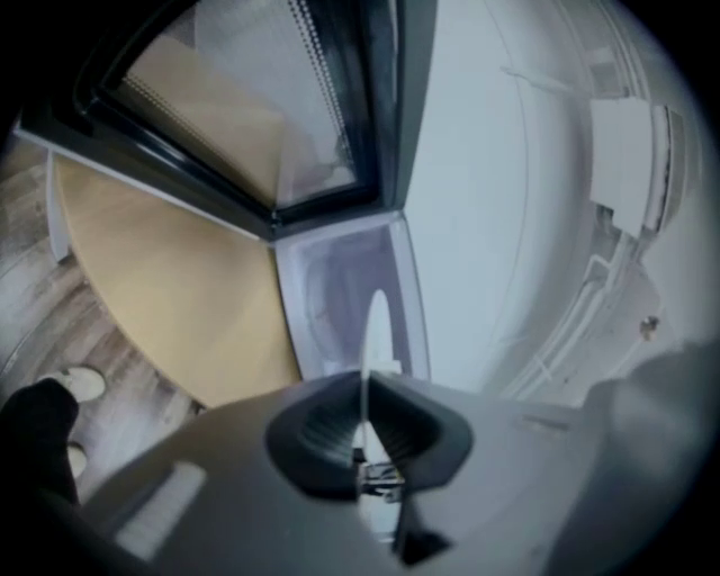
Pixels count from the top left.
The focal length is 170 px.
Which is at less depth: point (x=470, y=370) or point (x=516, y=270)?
Point (x=516, y=270).
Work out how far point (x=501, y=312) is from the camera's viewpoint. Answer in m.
1.52 meters.
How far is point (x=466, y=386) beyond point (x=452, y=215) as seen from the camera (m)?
1.52 meters.
